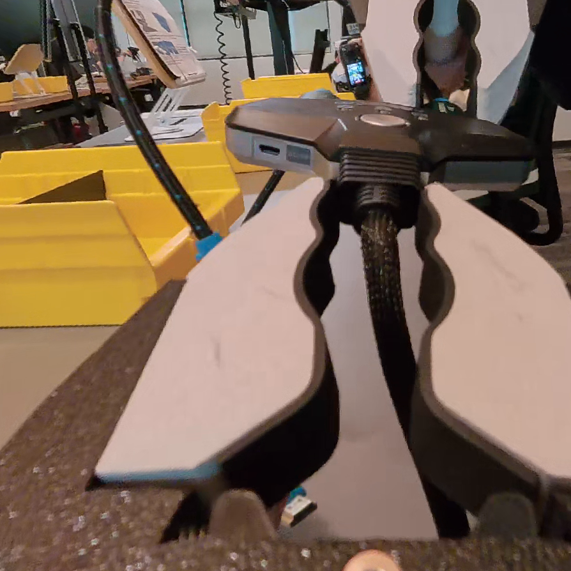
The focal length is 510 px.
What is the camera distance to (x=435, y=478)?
3.00 inches

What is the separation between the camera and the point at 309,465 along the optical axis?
3.16 inches

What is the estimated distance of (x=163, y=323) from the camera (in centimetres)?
9.0

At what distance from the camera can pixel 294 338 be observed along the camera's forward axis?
0.273 ft

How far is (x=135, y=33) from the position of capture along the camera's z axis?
1188mm

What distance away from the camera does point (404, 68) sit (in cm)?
19.5
